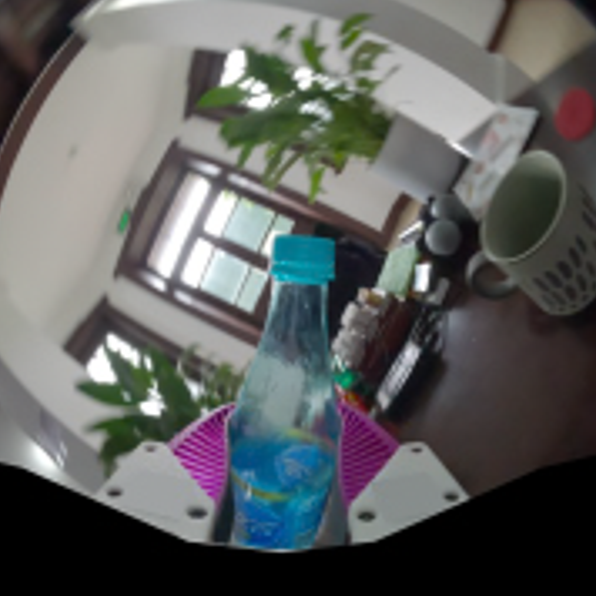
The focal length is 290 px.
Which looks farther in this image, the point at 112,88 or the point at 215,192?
the point at 215,192

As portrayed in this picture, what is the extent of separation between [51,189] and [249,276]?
3172 millimetres

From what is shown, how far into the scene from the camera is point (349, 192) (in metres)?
3.95

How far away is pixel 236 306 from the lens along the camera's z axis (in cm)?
459.5

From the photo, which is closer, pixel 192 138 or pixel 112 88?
pixel 112 88

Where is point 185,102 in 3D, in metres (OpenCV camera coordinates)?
(-1.721, -3.055, 3.561)

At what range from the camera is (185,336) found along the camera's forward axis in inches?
175.08

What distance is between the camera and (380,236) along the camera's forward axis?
4064 mm

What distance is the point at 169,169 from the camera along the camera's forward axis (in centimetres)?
383.3

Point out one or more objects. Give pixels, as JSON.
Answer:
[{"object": "window", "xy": [226, 242]}, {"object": "clear plastic bottle", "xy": [286, 410]}, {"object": "pale mug", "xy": [540, 229]}, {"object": "leafy plant", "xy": [309, 98]}, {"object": "turquoise cap", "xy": [306, 256]}, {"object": "dark table", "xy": [460, 333]}]

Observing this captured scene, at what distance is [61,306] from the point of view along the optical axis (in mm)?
3487

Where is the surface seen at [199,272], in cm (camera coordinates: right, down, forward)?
(-156.7, -39.3, 446.3)

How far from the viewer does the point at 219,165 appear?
3.88 metres

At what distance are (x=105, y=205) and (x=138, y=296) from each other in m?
1.59

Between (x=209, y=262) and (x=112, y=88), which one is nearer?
(x=112, y=88)

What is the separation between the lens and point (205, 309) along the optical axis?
14.483 ft

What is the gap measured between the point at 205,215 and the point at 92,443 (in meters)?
3.60

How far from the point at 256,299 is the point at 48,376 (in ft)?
10.74
